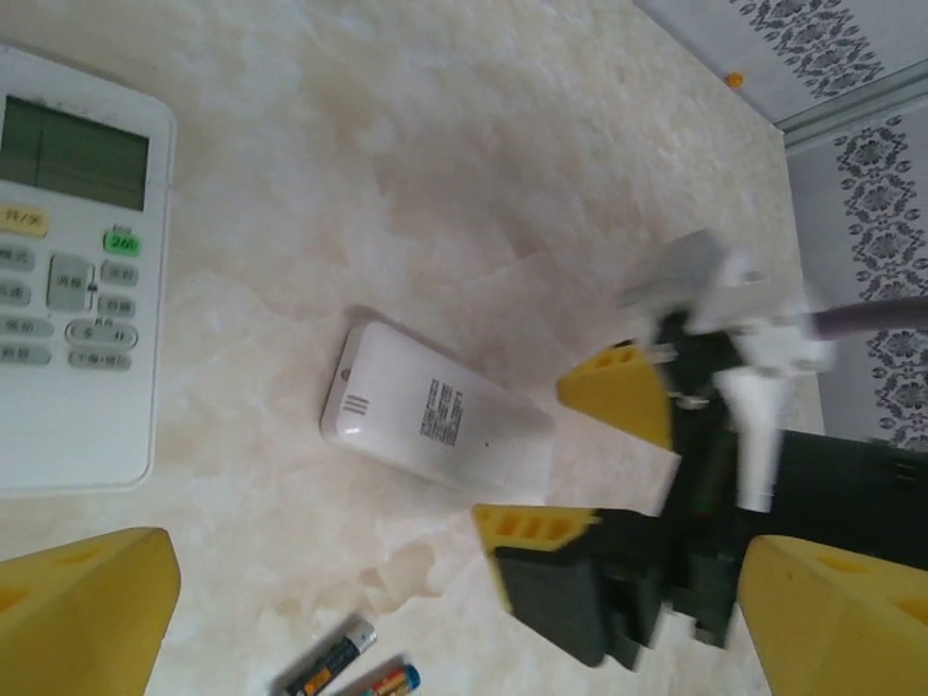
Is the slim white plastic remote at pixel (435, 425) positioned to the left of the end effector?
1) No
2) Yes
2)
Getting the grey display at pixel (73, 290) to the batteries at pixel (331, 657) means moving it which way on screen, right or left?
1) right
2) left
1)
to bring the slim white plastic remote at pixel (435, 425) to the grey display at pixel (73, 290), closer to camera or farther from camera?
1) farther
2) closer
2)
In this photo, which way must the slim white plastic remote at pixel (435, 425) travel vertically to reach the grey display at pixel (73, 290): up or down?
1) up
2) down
1)
